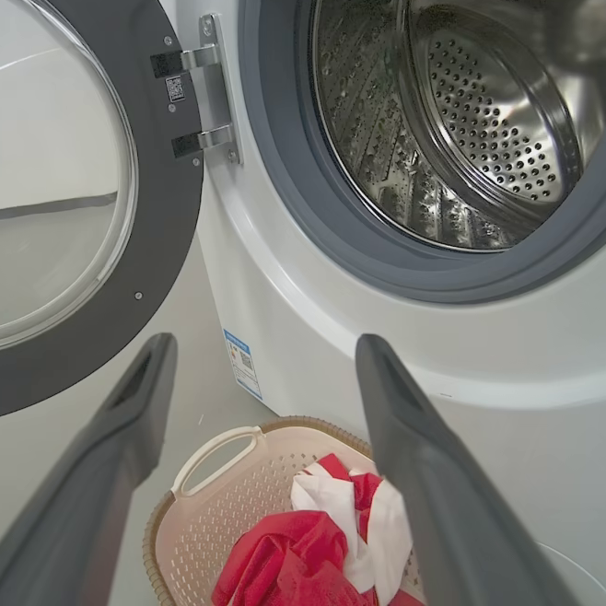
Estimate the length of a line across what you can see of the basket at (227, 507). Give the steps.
Real span ≈ 22.7 cm
Endpoints: (147, 573), (331, 424)
Span in the image = √((331 - 147)² + (573 - 424)²) = 237 px
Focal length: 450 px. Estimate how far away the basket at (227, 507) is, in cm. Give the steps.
Distance = focal length · real span / span in the image = 450 · 22.7 / 237 = 43.1 cm
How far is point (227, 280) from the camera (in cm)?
59.9
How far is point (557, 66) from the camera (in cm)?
52.7
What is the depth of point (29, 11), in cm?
36.2
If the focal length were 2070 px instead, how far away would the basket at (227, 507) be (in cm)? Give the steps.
Distance = focal length · real span / span in the image = 2070 · 22.7 / 237 = 198.3 cm
